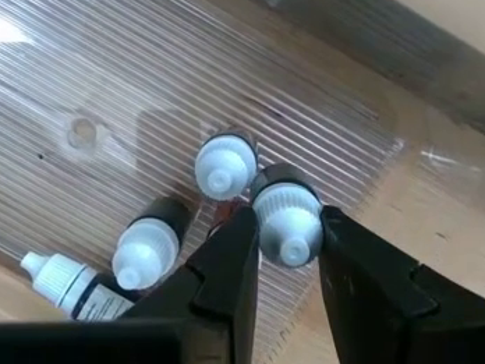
1. On the screen, which way vertically is the white bottle cap at pixel (x=227, y=155) from the tiny white-capped bottle at pixel (x=66, y=279)? Up or down?
up
2. For the tiny white-capped bottle at pixel (x=66, y=279) to end up at the white bottle cap at pixel (x=227, y=155), does it shift right or left?
right
3. Is the white bottle cap at pixel (x=227, y=155) narrow enough to be grasped by fingers that can open only to 43 millimetres? Reply YES or NO.
YES
